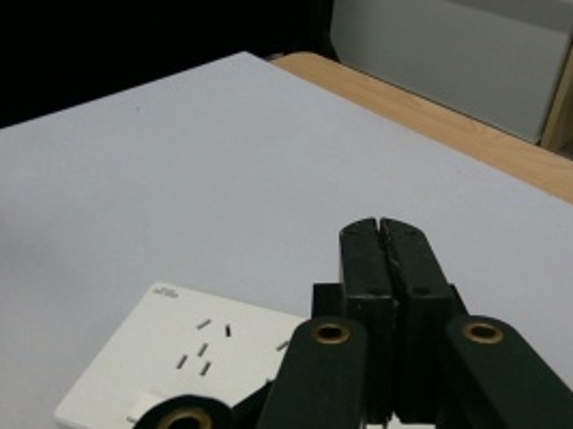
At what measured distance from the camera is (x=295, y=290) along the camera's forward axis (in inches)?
11.35

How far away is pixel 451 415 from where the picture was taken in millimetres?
69

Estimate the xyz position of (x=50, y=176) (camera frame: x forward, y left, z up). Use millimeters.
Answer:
(397, 189, 30)

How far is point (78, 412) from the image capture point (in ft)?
0.692

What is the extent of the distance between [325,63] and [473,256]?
1.278ft

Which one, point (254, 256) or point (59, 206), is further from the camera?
point (59, 206)

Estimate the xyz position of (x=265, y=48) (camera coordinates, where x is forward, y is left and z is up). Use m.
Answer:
(1.290, 0.054, 0.451)

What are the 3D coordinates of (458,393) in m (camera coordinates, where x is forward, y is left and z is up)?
(0.064, -0.025, -0.026)

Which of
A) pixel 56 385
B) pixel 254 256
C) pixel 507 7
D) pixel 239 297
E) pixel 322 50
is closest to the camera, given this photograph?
pixel 56 385

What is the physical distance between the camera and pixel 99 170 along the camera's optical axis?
0.402m

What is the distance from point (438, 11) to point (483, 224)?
1.239m

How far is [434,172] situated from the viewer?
0.377 meters

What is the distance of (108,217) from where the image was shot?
1.159 ft

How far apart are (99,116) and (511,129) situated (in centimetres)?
126.9

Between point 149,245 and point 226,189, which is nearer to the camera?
point 149,245

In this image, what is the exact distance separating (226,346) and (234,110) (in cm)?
29.7

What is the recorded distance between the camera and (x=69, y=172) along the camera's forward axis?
0.402m

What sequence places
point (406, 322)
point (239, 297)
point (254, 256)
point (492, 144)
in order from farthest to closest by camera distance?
point (492, 144) > point (254, 256) > point (239, 297) > point (406, 322)

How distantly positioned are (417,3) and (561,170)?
1162 mm

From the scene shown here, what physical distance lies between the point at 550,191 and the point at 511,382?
0.380 meters

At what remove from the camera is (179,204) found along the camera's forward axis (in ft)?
1.184

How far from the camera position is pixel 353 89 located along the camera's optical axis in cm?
54.6

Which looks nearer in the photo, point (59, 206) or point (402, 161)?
point (59, 206)
